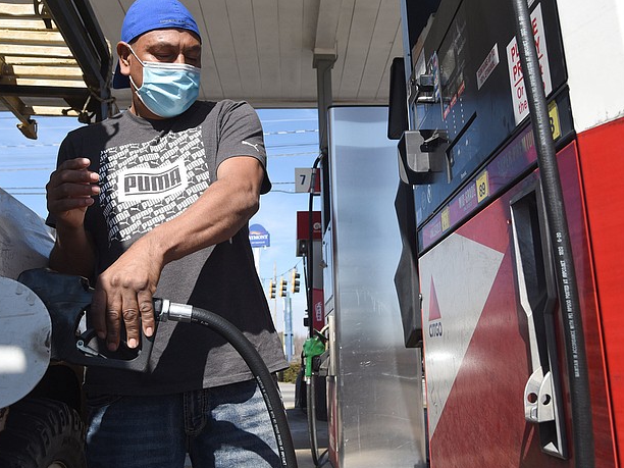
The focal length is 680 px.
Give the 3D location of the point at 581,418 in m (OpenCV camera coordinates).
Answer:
(0.40, 0.28, 1.03)

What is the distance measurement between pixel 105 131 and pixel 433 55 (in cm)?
106

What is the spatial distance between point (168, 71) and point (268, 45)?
662cm

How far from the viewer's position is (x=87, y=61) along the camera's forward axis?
293 centimetres

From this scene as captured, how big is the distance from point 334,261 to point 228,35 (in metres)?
3.94

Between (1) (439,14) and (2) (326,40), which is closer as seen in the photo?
(1) (439,14)

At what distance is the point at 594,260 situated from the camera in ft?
3.74

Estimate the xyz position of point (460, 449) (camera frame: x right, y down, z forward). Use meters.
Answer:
(0.41, 0.59, 1.89)

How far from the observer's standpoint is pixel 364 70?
9008 mm

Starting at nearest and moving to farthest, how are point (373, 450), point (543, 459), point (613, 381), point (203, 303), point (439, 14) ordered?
point (613, 381)
point (543, 459)
point (203, 303)
point (439, 14)
point (373, 450)

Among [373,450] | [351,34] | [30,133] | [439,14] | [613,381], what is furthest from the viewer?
[351,34]

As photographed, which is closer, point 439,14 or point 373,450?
point 439,14

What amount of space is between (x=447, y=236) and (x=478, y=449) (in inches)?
24.1

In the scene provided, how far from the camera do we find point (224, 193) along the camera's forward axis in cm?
145

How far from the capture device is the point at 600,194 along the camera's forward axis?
113 centimetres

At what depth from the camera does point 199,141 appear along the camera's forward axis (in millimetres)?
1698

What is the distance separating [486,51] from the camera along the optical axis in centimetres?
162

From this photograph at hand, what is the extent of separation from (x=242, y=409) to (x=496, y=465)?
0.61 m

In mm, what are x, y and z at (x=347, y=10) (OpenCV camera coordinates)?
(382, -2432, 7363)

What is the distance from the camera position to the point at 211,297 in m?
1.62

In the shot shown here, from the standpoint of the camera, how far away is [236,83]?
9.01 metres

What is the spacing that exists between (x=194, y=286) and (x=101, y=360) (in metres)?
0.36

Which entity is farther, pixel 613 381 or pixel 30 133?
pixel 30 133
